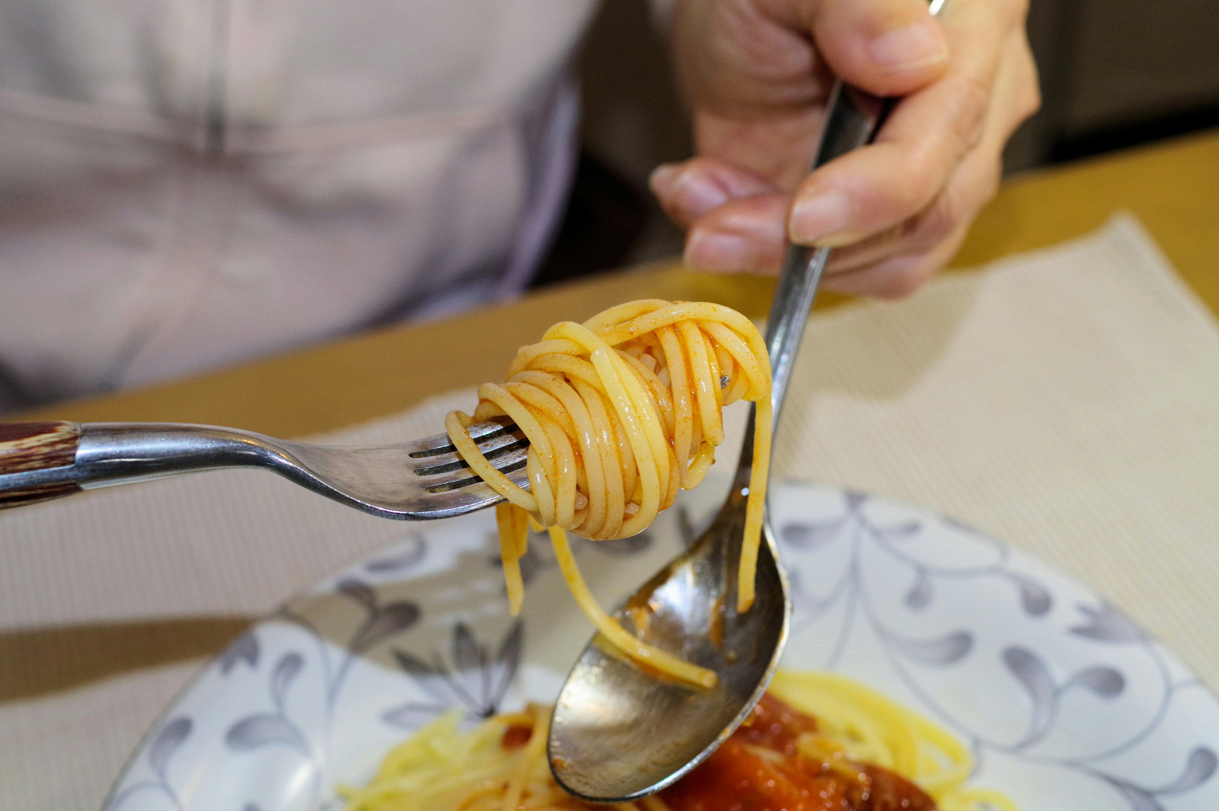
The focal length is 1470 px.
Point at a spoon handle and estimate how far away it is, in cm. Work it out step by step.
Position in the image: (805, 259)
Edge pixels: (776, 424), (858, 91)
Size in the image = √((858 - 776)² + (424 - 91)²) = 343 px
Actual size ≈ 7.2 cm
Depth = focal length × actual size / size in the image = 1470 × 7.2 / 343 = 30.9 cm
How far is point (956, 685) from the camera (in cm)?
31.0
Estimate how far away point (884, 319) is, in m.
0.40
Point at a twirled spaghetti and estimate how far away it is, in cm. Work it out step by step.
Position in the image: (624, 438)
Edge pixels: (518, 610), (697, 303)
Size in the image = √((697 - 518)² + (610 - 303)²) = 355 px
Actual size ≈ 6.4 cm
Depth = focal length × actual size / size in the image = 1470 × 6.4 / 355 = 26.5 cm
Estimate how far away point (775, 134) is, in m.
0.39
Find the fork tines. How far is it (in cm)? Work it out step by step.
Position in the image: (454, 465)
Edge pixels: (413, 471), (528, 439)
Size in the image = √((528 - 413)² + (471 - 439)²) = 119 px
Actual size ≈ 2.1 cm
Depth = focal length × actual size / size in the image = 1470 × 2.1 / 119 = 25.9 cm
